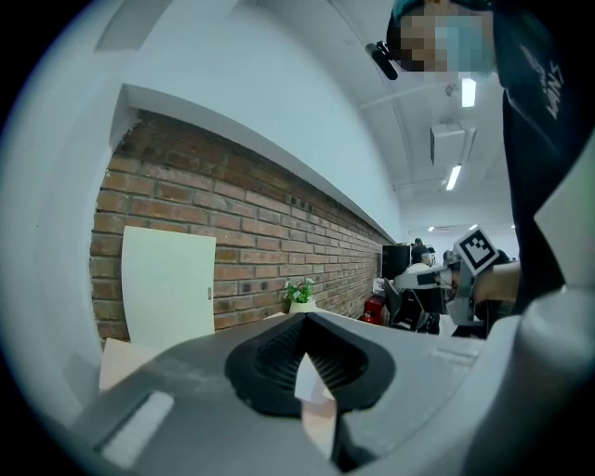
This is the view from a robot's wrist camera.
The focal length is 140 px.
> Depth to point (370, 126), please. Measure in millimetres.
1745
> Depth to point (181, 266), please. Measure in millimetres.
287
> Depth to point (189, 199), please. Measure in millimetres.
362
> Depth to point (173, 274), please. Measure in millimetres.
270
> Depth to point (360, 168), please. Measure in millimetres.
1077
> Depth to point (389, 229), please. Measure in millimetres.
1951
